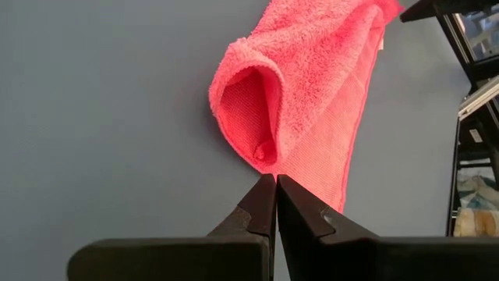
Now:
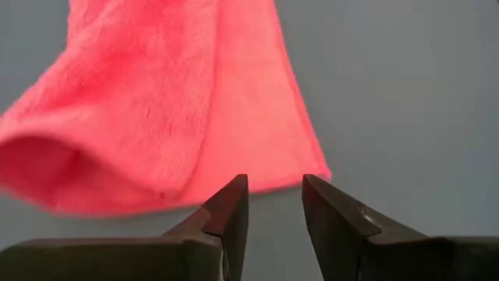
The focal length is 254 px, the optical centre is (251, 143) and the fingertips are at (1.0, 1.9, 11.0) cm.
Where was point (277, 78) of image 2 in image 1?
[345, 143]
